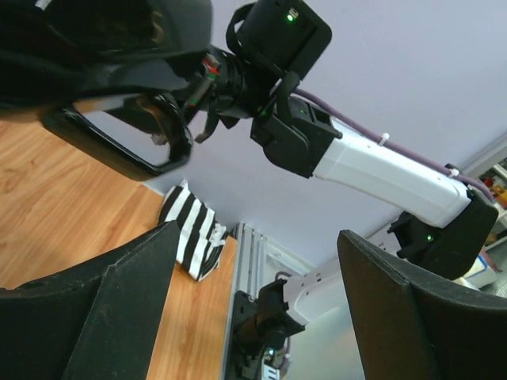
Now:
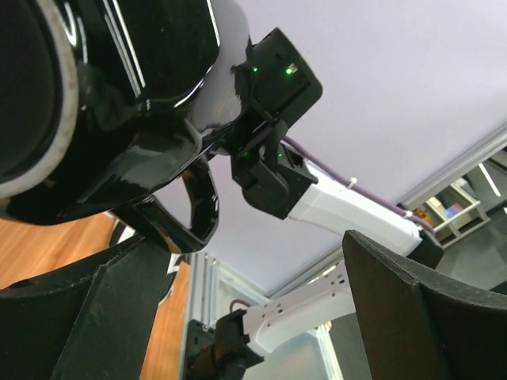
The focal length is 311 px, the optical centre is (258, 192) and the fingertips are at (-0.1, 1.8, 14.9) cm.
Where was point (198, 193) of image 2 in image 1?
[175, 132]
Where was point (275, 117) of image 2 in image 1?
[285, 69]
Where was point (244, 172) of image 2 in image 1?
[260, 130]
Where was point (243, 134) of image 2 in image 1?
[258, 93]
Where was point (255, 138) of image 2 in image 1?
[273, 97]
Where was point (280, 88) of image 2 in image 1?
[286, 37]
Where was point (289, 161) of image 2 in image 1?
[311, 117]
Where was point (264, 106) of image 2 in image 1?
[271, 59]
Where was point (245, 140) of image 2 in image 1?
[263, 100]
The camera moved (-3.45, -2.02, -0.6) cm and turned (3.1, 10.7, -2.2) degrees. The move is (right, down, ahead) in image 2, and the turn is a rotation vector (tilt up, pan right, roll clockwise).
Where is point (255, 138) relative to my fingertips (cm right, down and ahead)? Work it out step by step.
Same point in image 1: (273, 97)
Lens distortion: small
Corrected for the turn = (273, 97) rotated by (-3.1, -10.7, 2.2) degrees = (218, 114)
Disparity in x = 218 - 255 = -37 px
Pixels from centre = 218 - 258 = -40 px
Depth = (focal length · move right - pixels from centre · move ahead) / disparity = (311 · (-3.45) - (-40) · (-0.6)) / (-37) = (-1072.95 - 24) / (-37) = -1096.95 / (-37) = 29.6 cm
Right of the camera = (x - centre x) · depth / focal length = (255 - 258) · 29.6 / 311 = -0.3 cm
Down from the camera = (y - centre y) · depth / focal length = (138 - 192) · 29.6 / 311 = -5.1 cm
From the fingertips = (right, down, depth) - fingertips = (-0.3, -5.1, 29.6) - (-0.1, 1.8, 14.9) = (-0.2, -6.9, 14.7) cm
Between the fingers? no
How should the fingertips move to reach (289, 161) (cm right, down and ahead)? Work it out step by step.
Same point in image 1: (311, 117)
Lens distortion: small
Corrected for the turn = (311, 117) rotated by (-3.1, -10.7, 2.2) degrees = (255, 137)
Disparity in x = 255 - 289 = -34 px
Pixels from centre = 255 - 258 = -3 px
Depth = (focal length · move right - pixels from centre · move ahead) / disparity = (311 · (-3.45) - (-3) · (-0.6)) / (-34) = (-1072.95 - 1.8) / (-34) = -1074.75 / (-34) = 31.6 cm
Right of the camera = (x - centre x) · depth / focal length = (289 - 258) · 31.6 / 311 = 3.1 cm
Down from the camera = (y - centre y) · depth / focal length = (161 - 192) · 31.6 / 311 = -3.1 cm
From the fingertips = (right, down, depth) - fingertips = (3.1, -3.1, 31.6) - (-0.1, 1.8, 14.9) = (3.2, -4.9, 16.7) cm
Between the fingers? no
